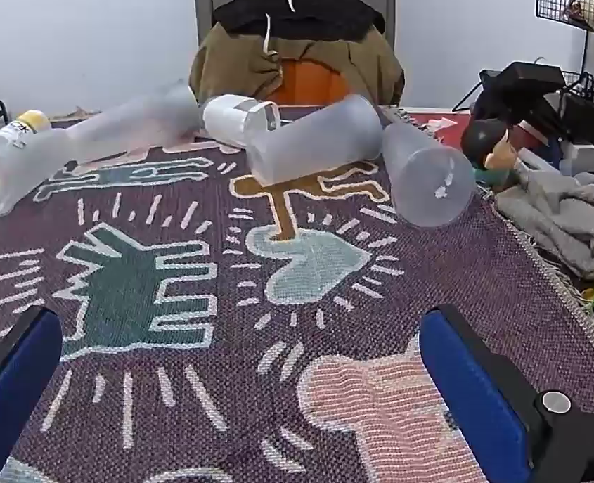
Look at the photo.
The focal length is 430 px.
1. Range to the point at (x=396, y=154)?
Roughly 0.436 m.
2. For this image, is the camera closer to the point at (x=487, y=460) or not, when compared with the point at (x=228, y=144)? Yes or no?
Yes
3. Measured from the camera, is the point at (x=439, y=52) farther than the point at (x=92, y=82)? Yes or no?
No
4. Could you check if the point at (x=218, y=171) is closer to the camera than 0.2 m? Yes or no?
No
5. Let me know the depth of the point at (x=186, y=216).
The depth is 0.444 m.
6. Give an estimate of the distance between the point at (x=186, y=216) and the point at (x=218, y=171).
0.103 m or so.
7. Tell me the distance between the point at (x=396, y=154) and the point at (x=487, y=460).
Approximately 0.388 m.
8. What's the straight distance from the point at (x=439, y=52) over to the point at (x=228, y=144)?
Estimated: 1.147 m.
